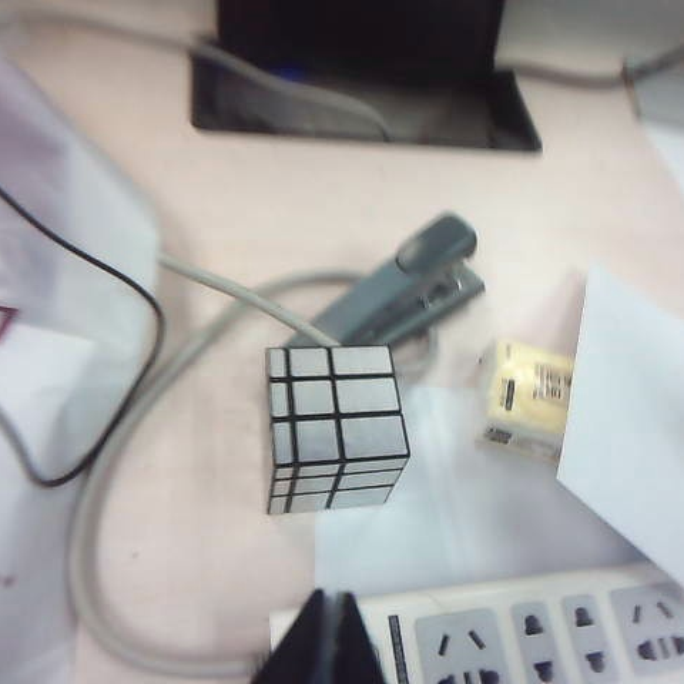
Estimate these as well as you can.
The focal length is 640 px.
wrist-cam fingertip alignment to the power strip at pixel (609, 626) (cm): 10 right / 16 down
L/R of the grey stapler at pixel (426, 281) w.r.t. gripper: right
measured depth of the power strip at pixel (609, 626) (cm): 27
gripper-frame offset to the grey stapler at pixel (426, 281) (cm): 2 right / 6 down / 25 forward
